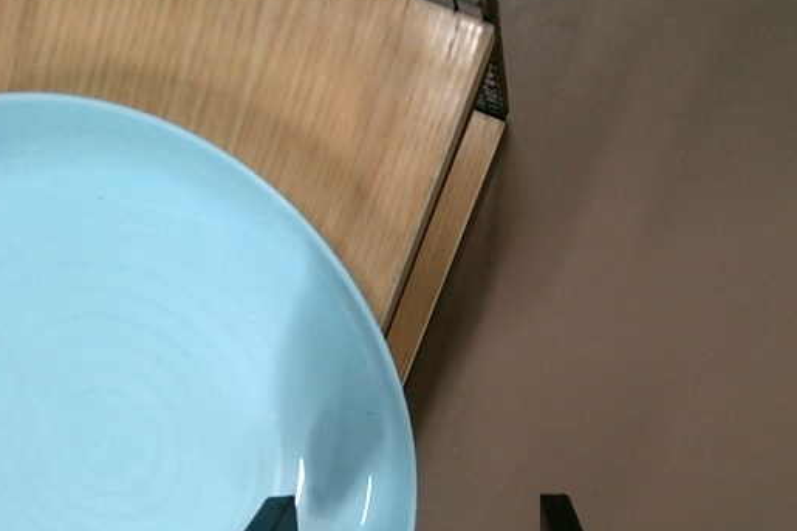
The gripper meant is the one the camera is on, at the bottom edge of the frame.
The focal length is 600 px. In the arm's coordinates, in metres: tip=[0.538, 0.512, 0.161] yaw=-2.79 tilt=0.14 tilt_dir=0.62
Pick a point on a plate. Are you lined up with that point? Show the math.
Plate: at (144, 392)
Where the gripper would land: (417, 519)
Offset right in the picture ~ -0.079 m
Offset up in the picture ~ 0.033 m
Picture right, in the arm's axes = (cos(yaw), sin(yaw)) = (cos(-2.79), sin(-2.79)) = (-0.939, -0.344)
Picture up, in the arm's axes = (-sin(yaw), cos(yaw)) = (0.344, -0.939)
Move = offset right * picture right + offset up * picture up = -0.079 * (-0.939, -0.344) + 0.033 * (0.344, -0.939) = (0.086, -0.004) m
Goal = tip + move = (0.538, 0.512) + (0.086, -0.004) = (0.624, 0.508) m
Length of the move = sqrt(0.086**2 + (-0.004)**2) = 0.086 m
Lined up (within 0.02 m)? 0.086 >= 0.02, so no
